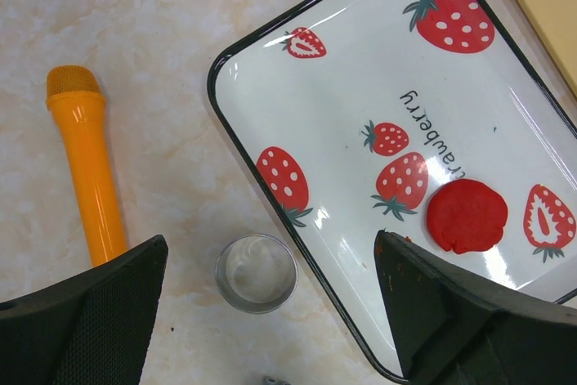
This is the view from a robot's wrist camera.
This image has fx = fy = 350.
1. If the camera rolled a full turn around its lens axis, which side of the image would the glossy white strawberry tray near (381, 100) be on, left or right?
Right
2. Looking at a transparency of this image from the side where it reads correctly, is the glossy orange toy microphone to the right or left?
Left
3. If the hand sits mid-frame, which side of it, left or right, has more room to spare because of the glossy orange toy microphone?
Right
